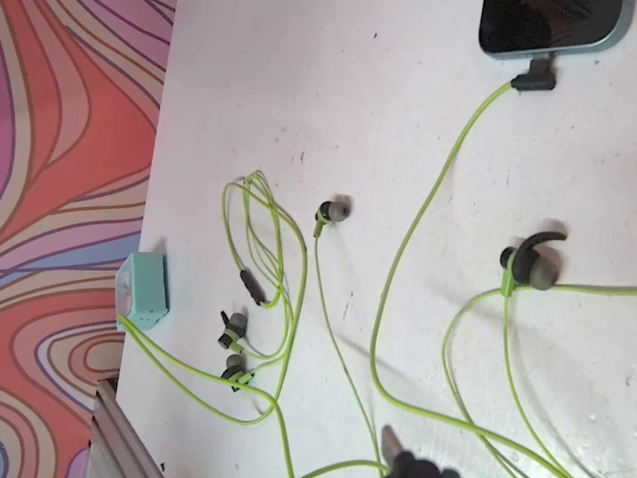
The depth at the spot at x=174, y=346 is fifty-one centimetres.
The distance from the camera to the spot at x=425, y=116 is twenty-six centimetres.
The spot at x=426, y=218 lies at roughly twenty-five centimetres from the camera.
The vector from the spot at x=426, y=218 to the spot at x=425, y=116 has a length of five centimetres.
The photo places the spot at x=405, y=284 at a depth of twenty-six centimetres.
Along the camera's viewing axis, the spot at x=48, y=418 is sixty-six centimetres out.
